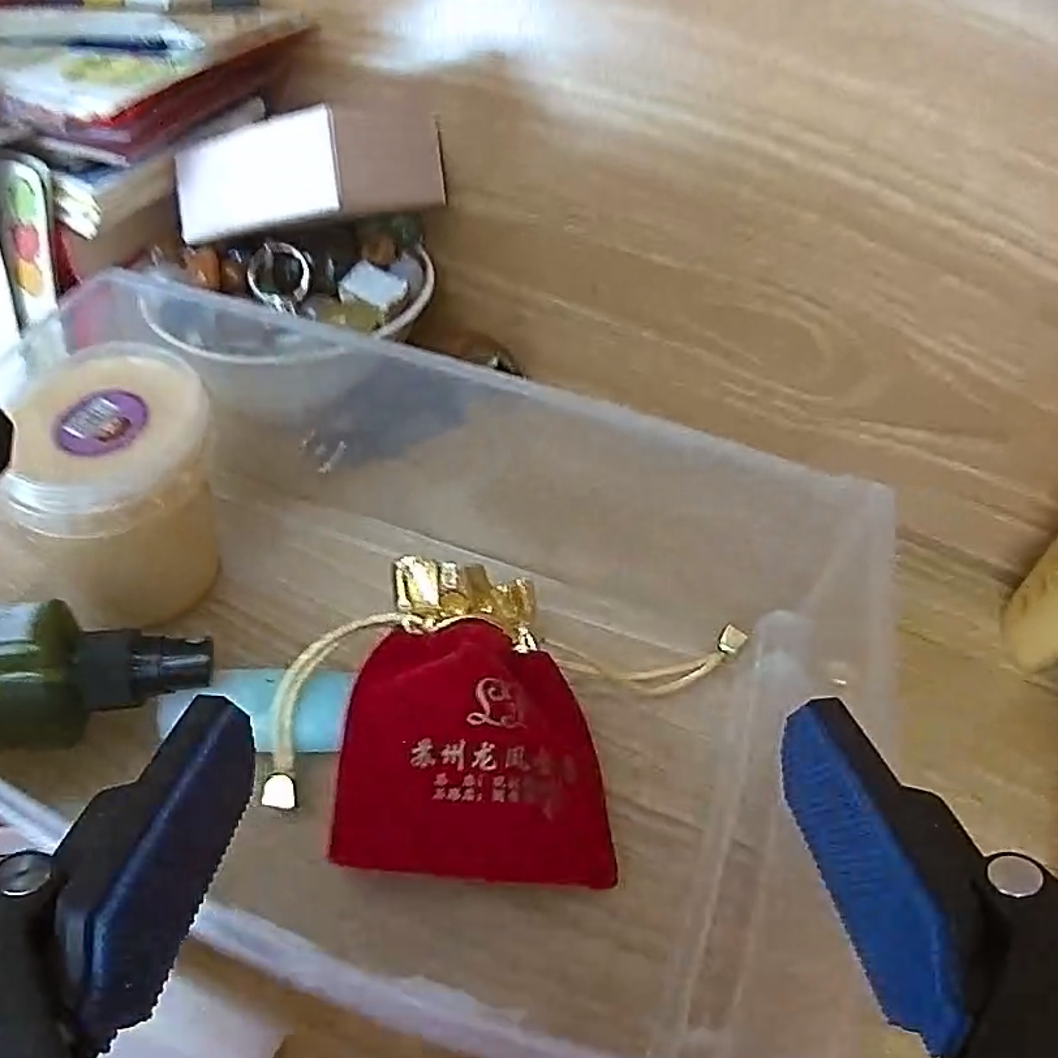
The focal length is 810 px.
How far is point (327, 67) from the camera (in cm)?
27.9
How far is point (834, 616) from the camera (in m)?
0.205
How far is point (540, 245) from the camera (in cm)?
29.5
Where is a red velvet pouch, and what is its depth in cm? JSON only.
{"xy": [464, 764], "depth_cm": 19.0}
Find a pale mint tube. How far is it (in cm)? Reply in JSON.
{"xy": [319, 710], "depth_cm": 20.4}
